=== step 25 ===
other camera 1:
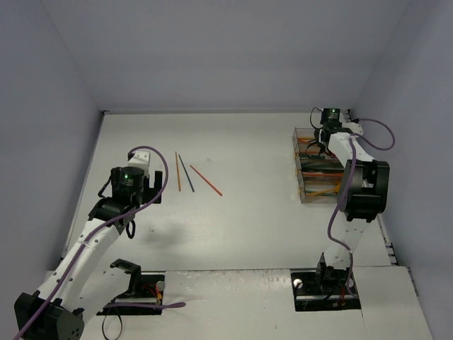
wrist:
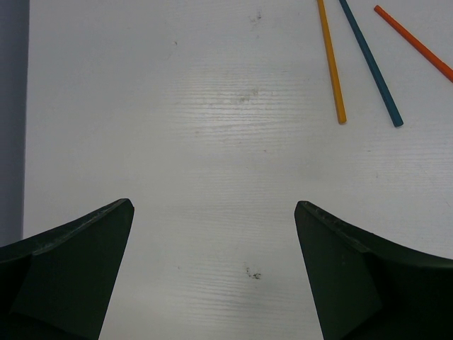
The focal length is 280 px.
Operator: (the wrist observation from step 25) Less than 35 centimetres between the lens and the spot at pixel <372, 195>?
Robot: Yep
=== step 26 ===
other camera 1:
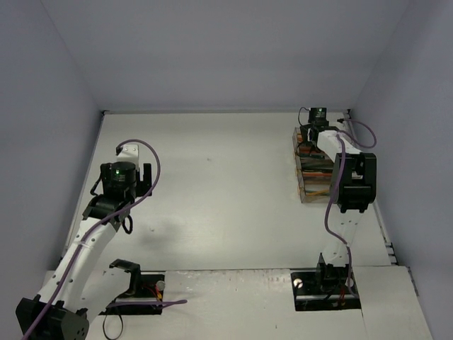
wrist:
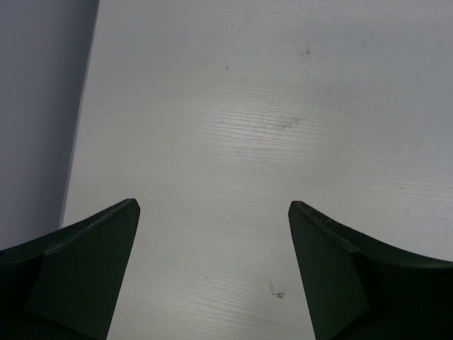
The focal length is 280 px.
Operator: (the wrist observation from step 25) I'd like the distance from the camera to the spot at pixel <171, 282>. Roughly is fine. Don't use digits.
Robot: Thirty centimetres
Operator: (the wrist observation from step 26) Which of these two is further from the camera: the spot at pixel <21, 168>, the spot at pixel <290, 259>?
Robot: The spot at pixel <21, 168>
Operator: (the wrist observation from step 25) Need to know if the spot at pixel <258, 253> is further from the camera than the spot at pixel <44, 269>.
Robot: Yep
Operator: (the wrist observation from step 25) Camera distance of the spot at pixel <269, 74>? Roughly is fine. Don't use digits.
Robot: Twenty-nine centimetres
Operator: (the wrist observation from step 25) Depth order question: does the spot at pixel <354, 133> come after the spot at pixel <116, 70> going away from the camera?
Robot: Nope
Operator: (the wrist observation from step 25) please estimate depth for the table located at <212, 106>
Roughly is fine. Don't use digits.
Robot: Thirty centimetres
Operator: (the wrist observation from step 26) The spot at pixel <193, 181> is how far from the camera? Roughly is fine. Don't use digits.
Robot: Thirty-three centimetres
